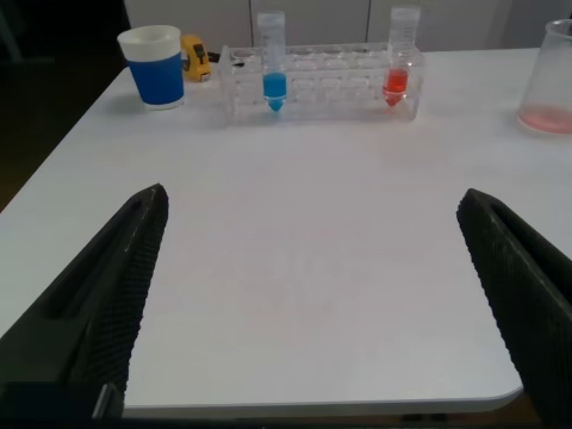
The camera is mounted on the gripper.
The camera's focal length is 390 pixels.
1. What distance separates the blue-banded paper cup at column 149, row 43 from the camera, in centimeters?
45.9
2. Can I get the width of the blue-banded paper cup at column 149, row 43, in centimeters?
6.3
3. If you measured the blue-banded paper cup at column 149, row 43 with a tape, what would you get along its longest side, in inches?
4.1
